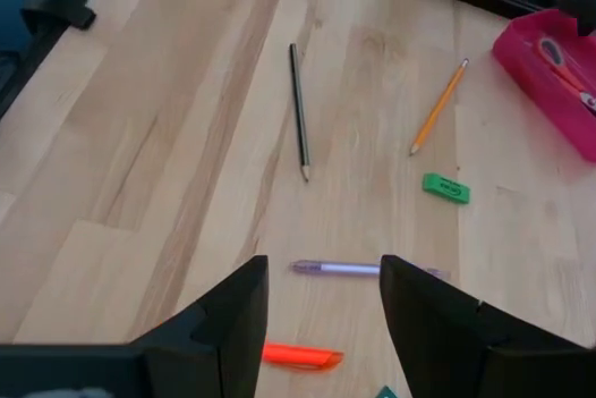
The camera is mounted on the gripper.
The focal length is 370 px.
(1) If this photo were printed and then turned round through a full circle, which side would the green eraser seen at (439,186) be on, right or left?
A) left
B) right
Solution: B)
(2) Swiping the green eraser toward the gripper: left or right, from the camera's view?
A) left
B) right
Solution: A)
